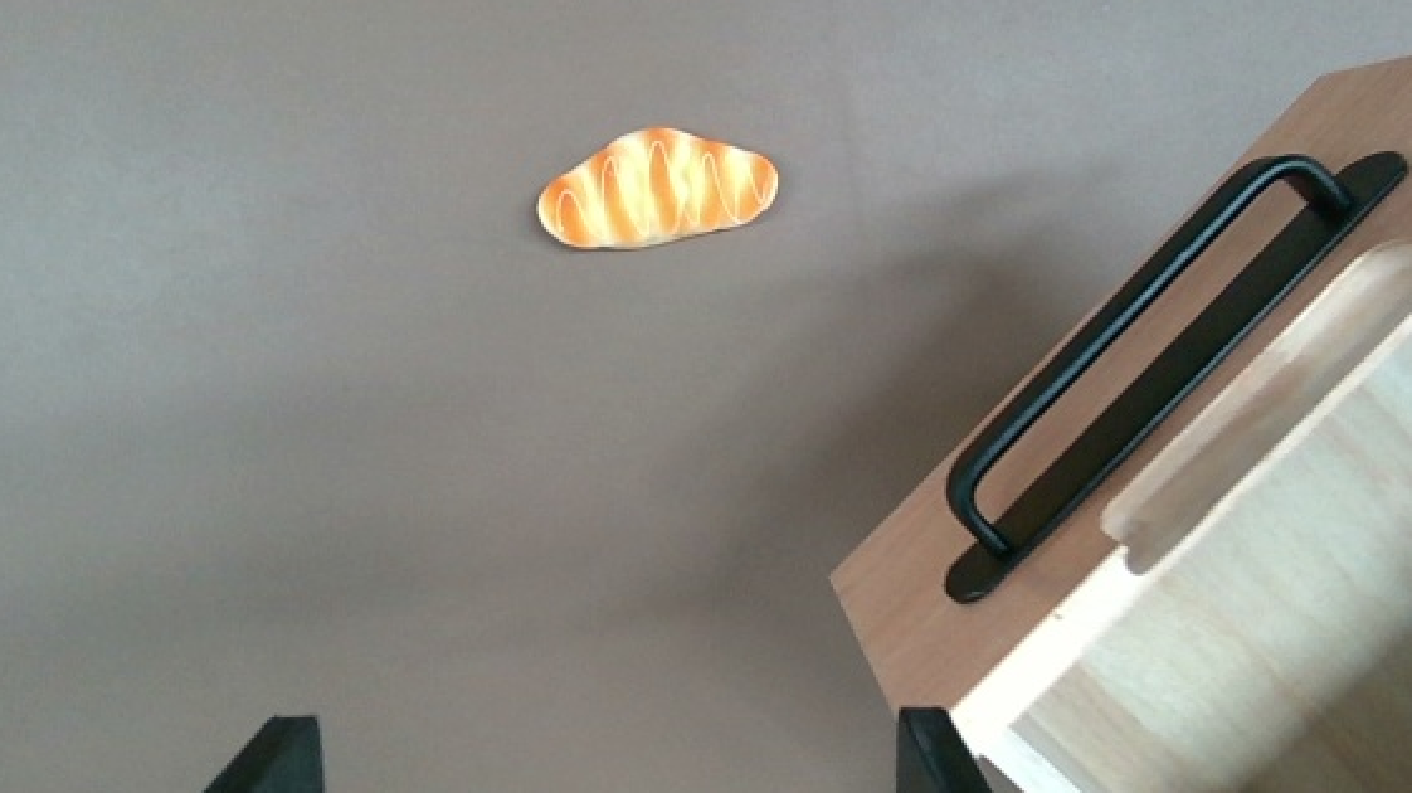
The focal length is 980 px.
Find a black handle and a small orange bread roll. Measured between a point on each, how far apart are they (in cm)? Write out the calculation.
Black handle: pixel (1342, 197), depth ≈ 31.8 cm
Small orange bread roll: pixel (665, 185), depth ≈ 55.1 cm
Difference in the image plane ≈ 23.0 cm
Depth difference = 55.1 - 31.8 = 23.3 cm
Distance = √(difference in the image plane² + depth difference²) = √(23.0² + 23.3²) = 32.7 cm
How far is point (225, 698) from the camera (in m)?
0.607
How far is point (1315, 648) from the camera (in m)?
0.402
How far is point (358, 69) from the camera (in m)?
0.556
